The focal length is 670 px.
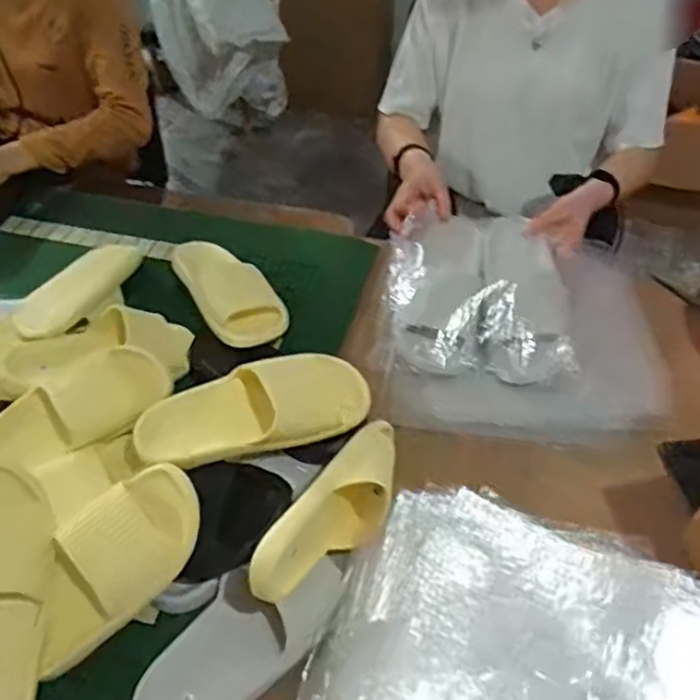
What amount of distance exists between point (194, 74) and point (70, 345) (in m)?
1.37

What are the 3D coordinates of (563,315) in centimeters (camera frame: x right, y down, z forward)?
(28.0, -4.5, 87.2)

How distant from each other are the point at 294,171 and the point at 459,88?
1.29 metres

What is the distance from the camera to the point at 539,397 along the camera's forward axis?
32.56 inches

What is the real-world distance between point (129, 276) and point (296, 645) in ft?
1.81

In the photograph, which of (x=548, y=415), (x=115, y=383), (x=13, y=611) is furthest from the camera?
(x=548, y=415)

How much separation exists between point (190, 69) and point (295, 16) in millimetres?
415

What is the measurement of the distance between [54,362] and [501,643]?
580 millimetres

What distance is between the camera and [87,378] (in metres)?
0.71

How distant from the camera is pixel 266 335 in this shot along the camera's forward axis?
862 millimetres

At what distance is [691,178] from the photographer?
1763mm

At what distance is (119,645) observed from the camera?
0.64 m

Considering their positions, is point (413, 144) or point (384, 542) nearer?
point (384, 542)

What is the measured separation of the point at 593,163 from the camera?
108.2 cm

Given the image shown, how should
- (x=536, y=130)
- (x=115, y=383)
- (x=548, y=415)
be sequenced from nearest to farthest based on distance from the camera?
1. (x=115, y=383)
2. (x=548, y=415)
3. (x=536, y=130)

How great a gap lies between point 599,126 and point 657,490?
1.937 feet

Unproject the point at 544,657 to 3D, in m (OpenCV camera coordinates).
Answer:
(0.176, 0.278, 0.603)

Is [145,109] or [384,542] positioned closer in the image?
[384,542]

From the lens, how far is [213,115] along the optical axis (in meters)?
2.08

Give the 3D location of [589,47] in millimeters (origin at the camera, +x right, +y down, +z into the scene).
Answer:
(364, -459, 1012)

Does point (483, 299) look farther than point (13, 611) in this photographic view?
Yes

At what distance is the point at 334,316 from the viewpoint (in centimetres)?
104.6

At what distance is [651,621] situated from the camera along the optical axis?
2.016 feet
